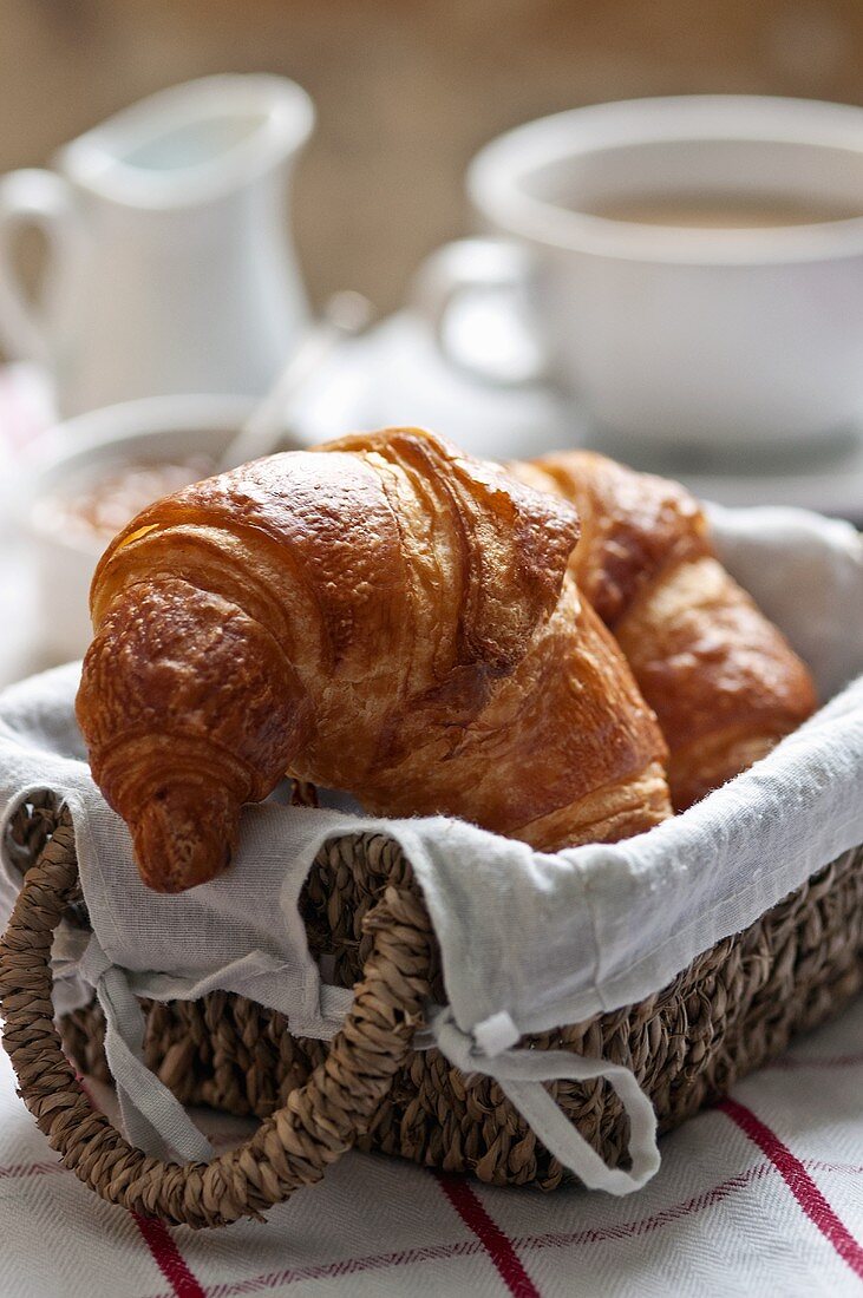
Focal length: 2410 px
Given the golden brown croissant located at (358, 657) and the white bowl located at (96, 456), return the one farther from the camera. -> white bowl
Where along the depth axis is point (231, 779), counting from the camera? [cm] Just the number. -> 44.7
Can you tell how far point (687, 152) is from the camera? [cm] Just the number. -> 77.4
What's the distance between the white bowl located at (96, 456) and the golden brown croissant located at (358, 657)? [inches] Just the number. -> 9.9
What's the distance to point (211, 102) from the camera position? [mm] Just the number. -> 798
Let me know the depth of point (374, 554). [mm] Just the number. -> 456
